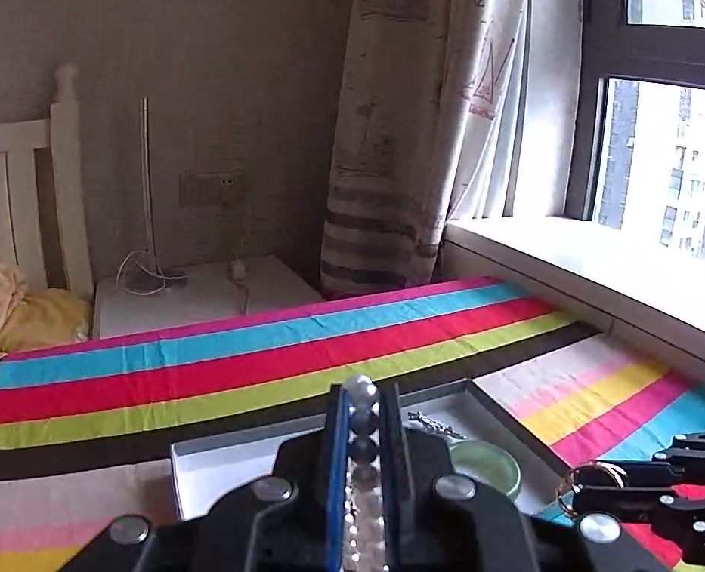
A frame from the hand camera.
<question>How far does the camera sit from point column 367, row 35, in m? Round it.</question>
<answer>Point column 367, row 35 sits 0.98 m from the camera.</answer>
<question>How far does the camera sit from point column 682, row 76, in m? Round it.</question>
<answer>Point column 682, row 76 sits 0.76 m from the camera.</answer>
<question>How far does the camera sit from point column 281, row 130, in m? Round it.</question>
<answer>Point column 281, row 130 sits 1.23 m from the camera.</answer>
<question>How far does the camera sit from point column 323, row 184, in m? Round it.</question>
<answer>Point column 323, row 184 sits 1.35 m from the camera.</answer>
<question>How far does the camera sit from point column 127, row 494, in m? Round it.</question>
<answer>Point column 127, row 494 sits 0.32 m from the camera.</answer>
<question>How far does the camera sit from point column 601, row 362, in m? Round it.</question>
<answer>Point column 601, row 362 sits 0.55 m from the camera.</answer>
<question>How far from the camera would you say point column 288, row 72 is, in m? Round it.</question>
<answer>Looking through the camera, point column 288, row 72 is about 1.18 m away.</answer>
